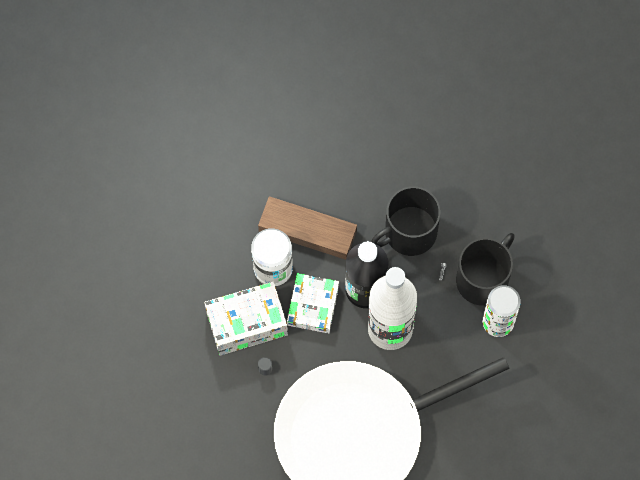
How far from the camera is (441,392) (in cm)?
350.3

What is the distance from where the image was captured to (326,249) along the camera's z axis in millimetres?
3612

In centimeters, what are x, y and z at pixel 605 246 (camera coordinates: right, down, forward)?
(48.5, 1.1, 363.4)

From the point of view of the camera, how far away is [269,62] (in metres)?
3.74

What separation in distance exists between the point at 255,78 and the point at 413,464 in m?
0.74

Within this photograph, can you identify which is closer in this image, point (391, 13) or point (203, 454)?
point (203, 454)

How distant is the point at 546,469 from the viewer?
3.52 metres

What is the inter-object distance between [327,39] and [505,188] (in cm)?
41.2

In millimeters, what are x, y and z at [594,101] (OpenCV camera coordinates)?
(477, -241, 3715)

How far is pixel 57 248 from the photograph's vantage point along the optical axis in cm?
363.9

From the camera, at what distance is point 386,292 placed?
335.7 centimetres

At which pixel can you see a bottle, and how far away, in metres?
(392,310), 3.386 metres

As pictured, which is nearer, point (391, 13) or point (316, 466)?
point (316, 466)

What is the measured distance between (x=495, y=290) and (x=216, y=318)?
462 millimetres

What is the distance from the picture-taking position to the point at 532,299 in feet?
11.83

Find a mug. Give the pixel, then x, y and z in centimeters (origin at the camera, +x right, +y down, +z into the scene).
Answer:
[410, 221], at (15.4, -3.2, 364.6)

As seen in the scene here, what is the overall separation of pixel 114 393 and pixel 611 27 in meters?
1.08

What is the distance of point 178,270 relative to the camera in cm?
362.6
